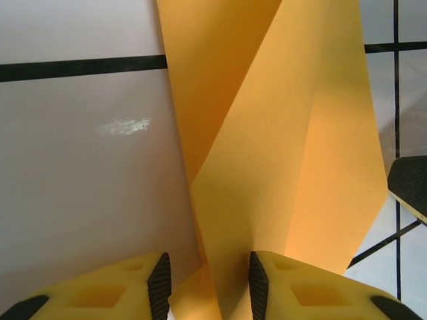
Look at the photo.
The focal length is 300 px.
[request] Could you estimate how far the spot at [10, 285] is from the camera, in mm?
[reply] ~72 millimetres
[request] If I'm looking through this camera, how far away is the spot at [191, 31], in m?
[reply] ~0.085 metres
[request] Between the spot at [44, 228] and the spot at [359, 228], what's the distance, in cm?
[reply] ~13.2 centimetres
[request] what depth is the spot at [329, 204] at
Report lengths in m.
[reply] ~0.126 metres
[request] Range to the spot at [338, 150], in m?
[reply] ~0.126 metres
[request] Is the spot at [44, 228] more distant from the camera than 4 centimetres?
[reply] yes
